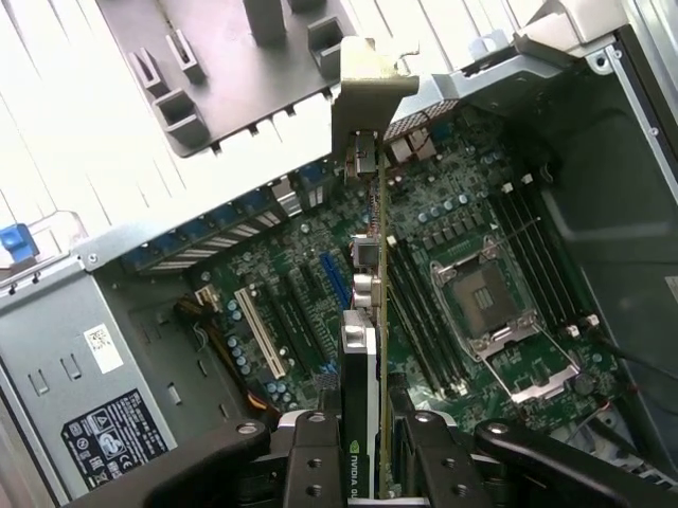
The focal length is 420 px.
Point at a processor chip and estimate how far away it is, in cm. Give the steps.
Position in the image: (483, 296)
Edges: (472, 273), (497, 328)
Size in pixels = √((497 − 472)² + (328 − 273)²) = 60 px
Physical size ≈ 5.6 cm
Distance from the camera = focal length × physical size ÷ size in pixels = 420 × 5.6 ÷ 60 = 39.2 cm
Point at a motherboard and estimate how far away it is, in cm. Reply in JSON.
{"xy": [493, 320], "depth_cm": 38.7}
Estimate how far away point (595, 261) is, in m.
0.362
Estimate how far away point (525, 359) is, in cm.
39.0
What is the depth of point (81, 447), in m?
0.234
